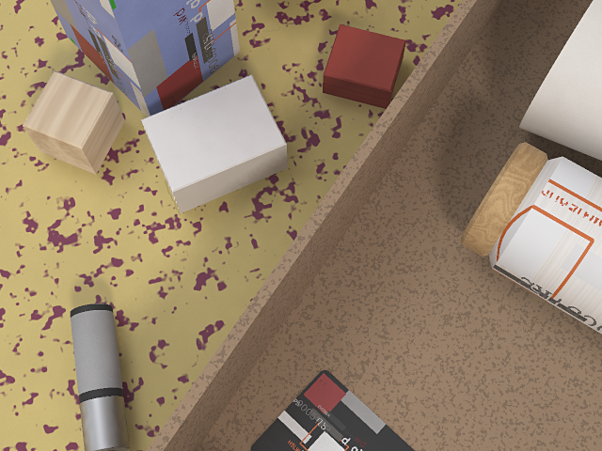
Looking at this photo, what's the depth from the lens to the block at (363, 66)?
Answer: About 465 mm.
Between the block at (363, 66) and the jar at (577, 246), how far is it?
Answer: About 150 mm.
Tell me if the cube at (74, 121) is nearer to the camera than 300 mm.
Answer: Nope.
